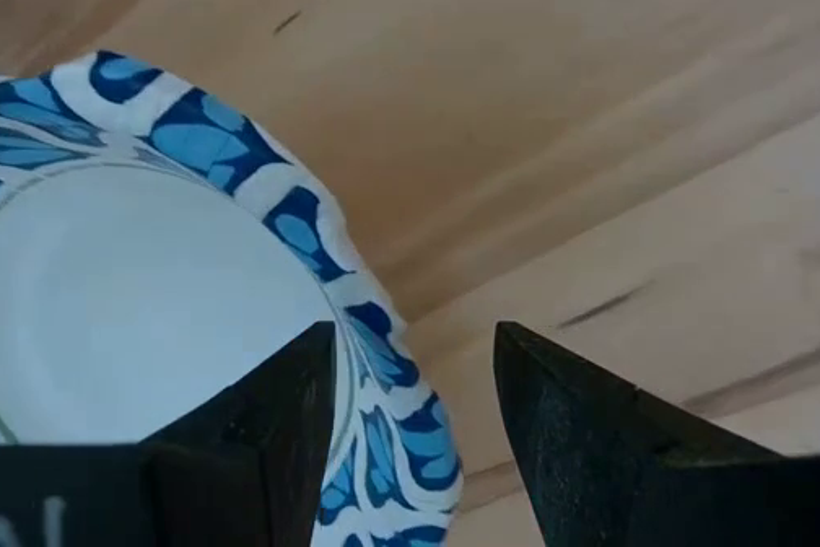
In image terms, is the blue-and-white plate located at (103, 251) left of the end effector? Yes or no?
Yes
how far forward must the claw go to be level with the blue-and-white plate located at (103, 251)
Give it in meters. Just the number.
0.04
